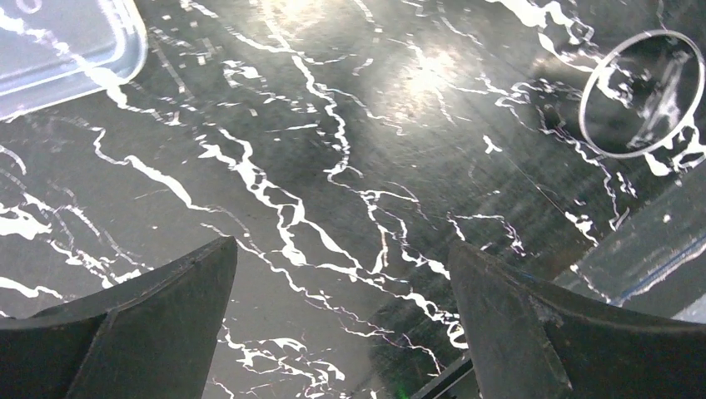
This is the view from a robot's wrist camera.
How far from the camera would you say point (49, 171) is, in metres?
0.231
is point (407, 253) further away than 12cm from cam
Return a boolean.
true
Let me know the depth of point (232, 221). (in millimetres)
255
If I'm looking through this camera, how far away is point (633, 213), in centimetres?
27.5
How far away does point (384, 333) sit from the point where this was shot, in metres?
0.309
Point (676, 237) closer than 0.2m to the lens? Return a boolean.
false
